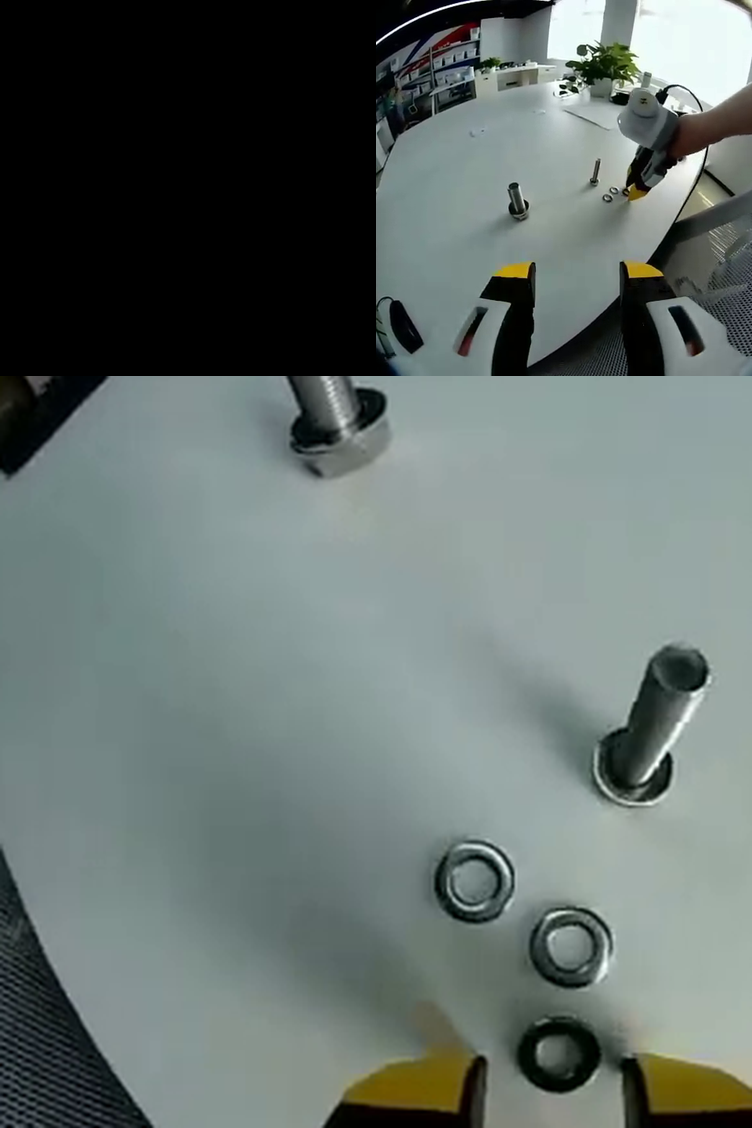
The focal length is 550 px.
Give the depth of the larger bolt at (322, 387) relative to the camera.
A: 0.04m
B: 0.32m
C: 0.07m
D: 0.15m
D: 0.15m
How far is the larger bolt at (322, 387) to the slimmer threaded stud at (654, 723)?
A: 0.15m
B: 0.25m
A: 0.15m
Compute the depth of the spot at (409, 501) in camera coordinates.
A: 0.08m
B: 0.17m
B: 0.17m
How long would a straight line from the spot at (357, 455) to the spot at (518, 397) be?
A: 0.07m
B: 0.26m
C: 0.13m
A: 0.07m
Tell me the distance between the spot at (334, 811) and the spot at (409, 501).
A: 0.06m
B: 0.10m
B: 0.10m
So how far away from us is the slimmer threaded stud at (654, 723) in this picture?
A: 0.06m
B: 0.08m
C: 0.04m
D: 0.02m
B: 0.08m
